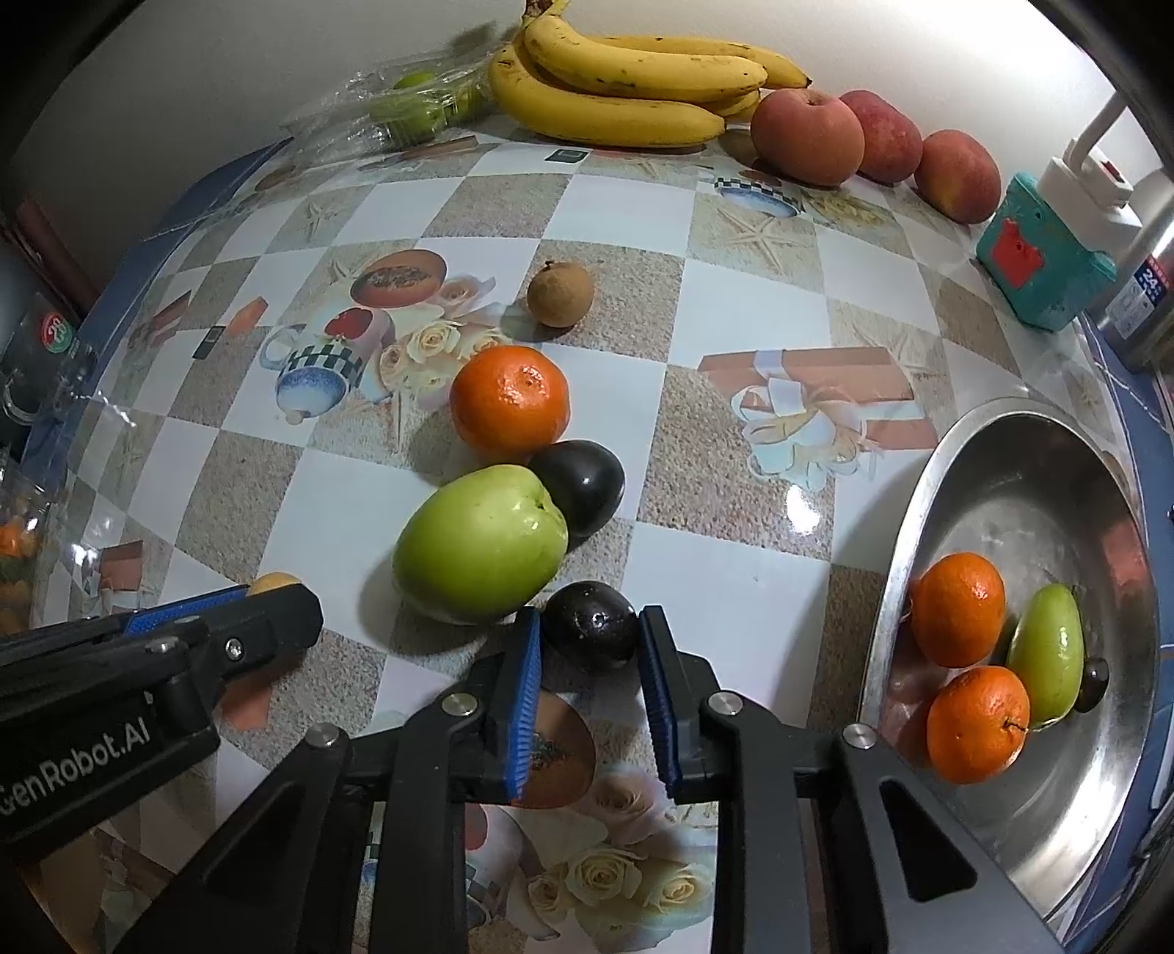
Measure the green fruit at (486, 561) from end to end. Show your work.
Physical span ≈ 3.6 cm
Endpoints: (439, 489), (517, 608)
Span in pixels = √((517 − 439)² + (608 − 489)²) = 142 px
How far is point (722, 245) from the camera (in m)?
0.178
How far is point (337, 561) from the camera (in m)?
0.140
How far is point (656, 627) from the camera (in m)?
0.108
